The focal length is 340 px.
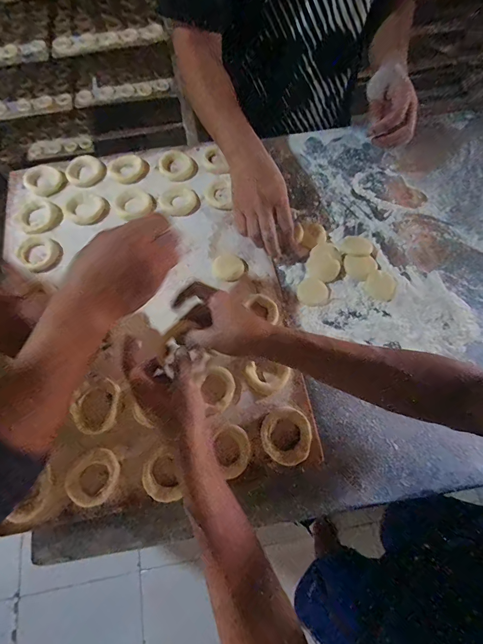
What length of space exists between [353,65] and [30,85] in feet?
4.556

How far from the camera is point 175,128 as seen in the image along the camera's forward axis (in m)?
1.548

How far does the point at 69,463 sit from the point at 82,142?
1.581 m

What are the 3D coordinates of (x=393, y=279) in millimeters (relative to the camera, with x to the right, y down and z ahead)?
(231, -65, 524)

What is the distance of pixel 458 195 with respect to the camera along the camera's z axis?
58.7cm

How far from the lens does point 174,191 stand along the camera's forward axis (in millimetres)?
591

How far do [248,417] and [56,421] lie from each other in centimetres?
24.3

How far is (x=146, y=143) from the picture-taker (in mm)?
1612

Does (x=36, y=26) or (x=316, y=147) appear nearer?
(x=316, y=147)

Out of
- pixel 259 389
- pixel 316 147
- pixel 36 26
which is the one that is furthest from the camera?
pixel 36 26

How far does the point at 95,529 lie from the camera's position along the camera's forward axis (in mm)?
407

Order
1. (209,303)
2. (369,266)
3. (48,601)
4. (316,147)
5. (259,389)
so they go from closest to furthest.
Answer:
(209,303) → (259,389) → (369,266) → (316,147) → (48,601)

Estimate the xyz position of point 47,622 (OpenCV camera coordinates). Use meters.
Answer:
(-0.647, 0.999, 1.145)

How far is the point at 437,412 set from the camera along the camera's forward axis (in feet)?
1.196

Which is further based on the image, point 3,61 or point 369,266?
point 3,61

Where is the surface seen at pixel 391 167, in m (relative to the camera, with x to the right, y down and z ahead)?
(0.269, -0.277, 0.618)

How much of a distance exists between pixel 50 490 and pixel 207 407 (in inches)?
8.12

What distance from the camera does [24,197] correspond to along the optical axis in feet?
1.911

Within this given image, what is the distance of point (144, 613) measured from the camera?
114.2cm

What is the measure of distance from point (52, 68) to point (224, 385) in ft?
5.392

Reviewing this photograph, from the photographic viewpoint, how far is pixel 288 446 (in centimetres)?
43.0

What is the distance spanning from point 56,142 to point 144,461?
5.672ft
